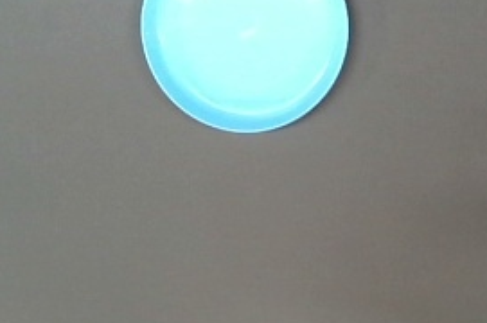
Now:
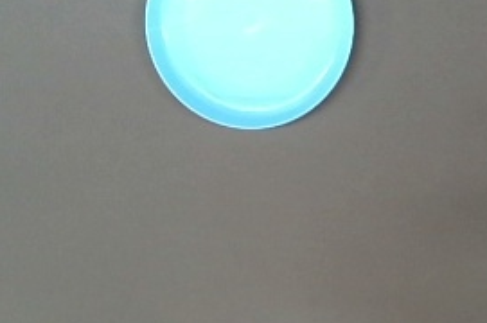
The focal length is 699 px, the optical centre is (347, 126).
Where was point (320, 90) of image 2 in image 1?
[316, 93]
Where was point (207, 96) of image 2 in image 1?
[203, 99]
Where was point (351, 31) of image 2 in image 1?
[346, 34]
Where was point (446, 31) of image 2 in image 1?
[441, 33]
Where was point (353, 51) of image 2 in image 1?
[348, 54]
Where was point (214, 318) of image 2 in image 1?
[212, 321]
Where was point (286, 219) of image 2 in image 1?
[283, 222]
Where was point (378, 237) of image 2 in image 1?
[374, 239]
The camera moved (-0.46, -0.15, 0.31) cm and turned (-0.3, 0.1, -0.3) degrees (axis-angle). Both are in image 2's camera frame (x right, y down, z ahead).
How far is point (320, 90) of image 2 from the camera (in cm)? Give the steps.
In image 1: (316, 93)
Lens distortion: small
Corrected for the turn = (316, 93) rotated by (0.3, -0.1, 0.3) degrees = (315, 89)
Shift in x = 315 − 320 = -5 px, too small to triangulate
Depth ≈ 61.9 cm
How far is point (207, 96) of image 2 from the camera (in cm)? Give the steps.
In image 1: (203, 99)
Lens distortion: small
Corrected for the turn = (203, 99) rotated by (0.3, -0.1, 0.3) degrees = (202, 95)
Shift in x = 202 − 207 = -5 px, too small to triangulate
Depth ≈ 63.3 cm
